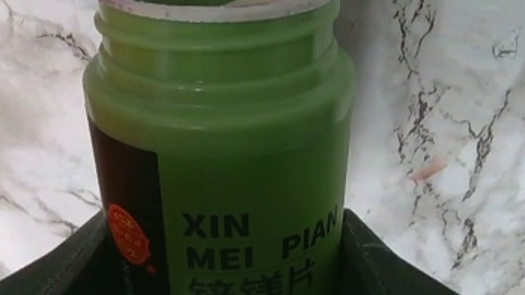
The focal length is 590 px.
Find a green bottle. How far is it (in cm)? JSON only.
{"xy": [218, 80], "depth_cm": 8.8}
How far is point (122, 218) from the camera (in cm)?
10.5
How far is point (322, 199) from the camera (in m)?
0.104
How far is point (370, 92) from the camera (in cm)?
16.8
